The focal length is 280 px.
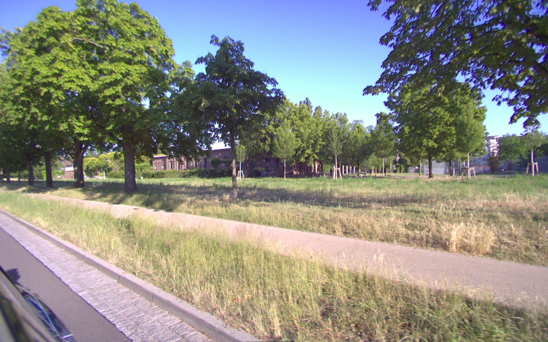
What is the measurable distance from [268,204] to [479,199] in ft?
20.9

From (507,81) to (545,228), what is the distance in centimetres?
446

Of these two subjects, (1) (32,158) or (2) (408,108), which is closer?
(2) (408,108)

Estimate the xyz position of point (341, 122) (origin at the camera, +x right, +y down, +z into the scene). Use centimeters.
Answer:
(1111, -725, 4416)

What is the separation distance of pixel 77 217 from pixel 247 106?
19.3 feet

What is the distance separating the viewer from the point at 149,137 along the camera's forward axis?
18046 millimetres

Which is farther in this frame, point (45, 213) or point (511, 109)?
point (45, 213)

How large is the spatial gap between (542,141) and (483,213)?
25.2m

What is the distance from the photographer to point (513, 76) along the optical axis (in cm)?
717

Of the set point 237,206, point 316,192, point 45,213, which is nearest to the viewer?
point 237,206

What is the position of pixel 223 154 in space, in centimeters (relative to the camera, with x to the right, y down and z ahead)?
(-1152, -383, 7017)

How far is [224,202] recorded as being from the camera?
9950 millimetres

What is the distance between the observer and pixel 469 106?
21775mm

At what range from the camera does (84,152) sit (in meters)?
23.9

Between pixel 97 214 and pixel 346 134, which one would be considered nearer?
pixel 97 214

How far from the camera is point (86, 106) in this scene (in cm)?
2239

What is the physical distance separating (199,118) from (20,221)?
22.0 feet

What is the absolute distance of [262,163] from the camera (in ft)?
202

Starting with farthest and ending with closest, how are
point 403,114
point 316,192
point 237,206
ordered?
point 403,114 → point 316,192 → point 237,206

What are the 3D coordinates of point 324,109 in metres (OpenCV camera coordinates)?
(7.48, -8.05, 38.65)

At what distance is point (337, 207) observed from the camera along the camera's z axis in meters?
7.79

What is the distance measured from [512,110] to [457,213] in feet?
7.42

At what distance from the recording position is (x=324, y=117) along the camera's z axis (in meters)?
37.0
